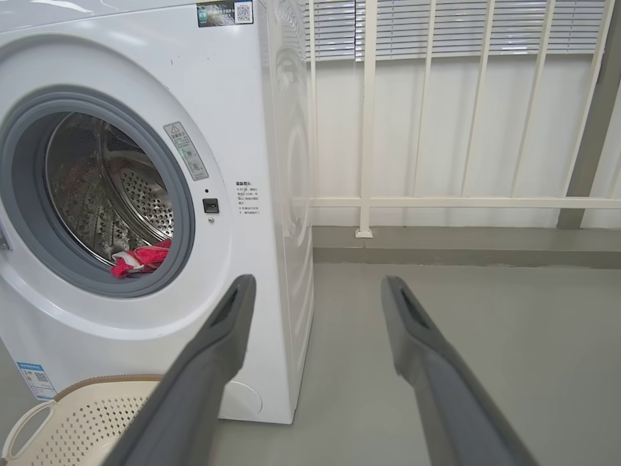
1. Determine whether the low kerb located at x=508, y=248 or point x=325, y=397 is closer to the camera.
point x=325, y=397
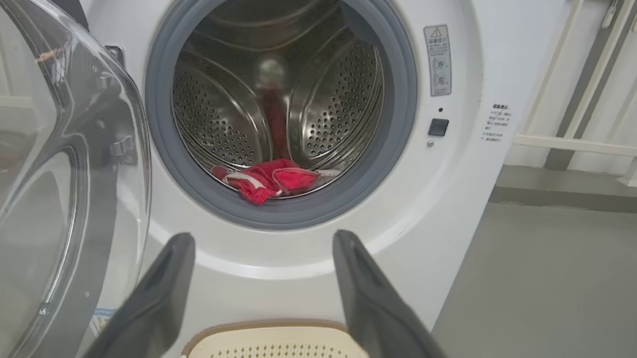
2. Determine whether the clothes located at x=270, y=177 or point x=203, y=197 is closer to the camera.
point x=203, y=197
